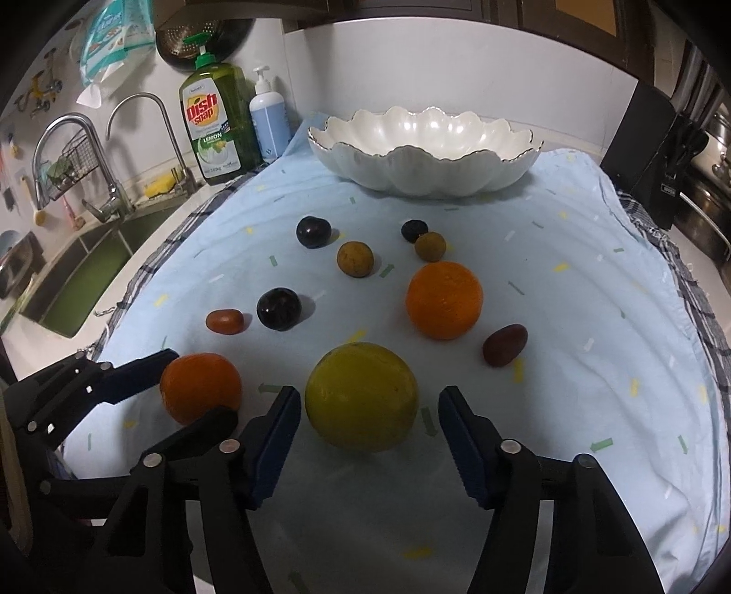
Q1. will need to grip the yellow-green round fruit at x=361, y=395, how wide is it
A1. About 4.6 cm.

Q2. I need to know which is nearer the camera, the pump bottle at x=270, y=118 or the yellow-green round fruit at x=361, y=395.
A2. The yellow-green round fruit.

